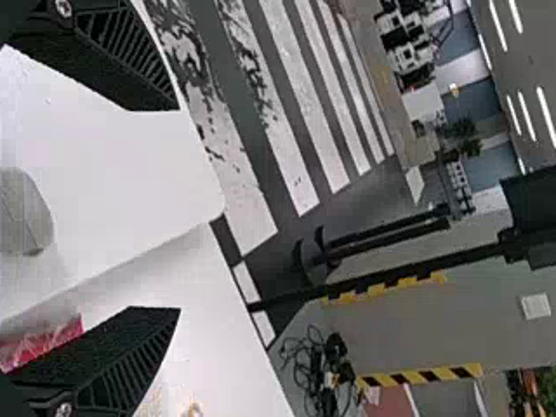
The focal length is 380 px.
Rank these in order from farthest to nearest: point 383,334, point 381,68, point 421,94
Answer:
1. point 421,94
2. point 381,68
3. point 383,334

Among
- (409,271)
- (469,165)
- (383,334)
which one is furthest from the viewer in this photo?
(469,165)

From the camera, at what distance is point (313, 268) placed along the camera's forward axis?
2349mm

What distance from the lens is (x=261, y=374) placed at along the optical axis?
0.611 meters

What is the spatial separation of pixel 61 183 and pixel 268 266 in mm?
1665

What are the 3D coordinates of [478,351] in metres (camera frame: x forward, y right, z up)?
(1.993, 1.115, -0.799)

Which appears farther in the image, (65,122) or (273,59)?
(273,59)

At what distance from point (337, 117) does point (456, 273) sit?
232.5 centimetres

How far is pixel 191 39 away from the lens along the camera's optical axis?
6.668ft

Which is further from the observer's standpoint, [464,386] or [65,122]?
[464,386]

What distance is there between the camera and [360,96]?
5.066 metres

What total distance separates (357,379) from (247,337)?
2.036 m

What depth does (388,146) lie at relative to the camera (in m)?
5.655

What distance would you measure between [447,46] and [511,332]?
13165mm

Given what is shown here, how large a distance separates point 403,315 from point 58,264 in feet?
6.873

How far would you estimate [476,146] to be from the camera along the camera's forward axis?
12615 mm

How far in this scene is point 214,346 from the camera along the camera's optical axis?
1.799ft

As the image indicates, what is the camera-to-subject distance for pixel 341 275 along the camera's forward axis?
2.440 metres

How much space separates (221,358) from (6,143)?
37.3cm

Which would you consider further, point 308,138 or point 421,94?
point 421,94

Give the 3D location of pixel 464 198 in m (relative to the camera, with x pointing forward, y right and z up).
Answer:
(12.965, 6.715, 0.343)

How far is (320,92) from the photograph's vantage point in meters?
3.614

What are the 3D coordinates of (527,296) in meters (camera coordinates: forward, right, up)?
(1.822, 1.284, -0.454)
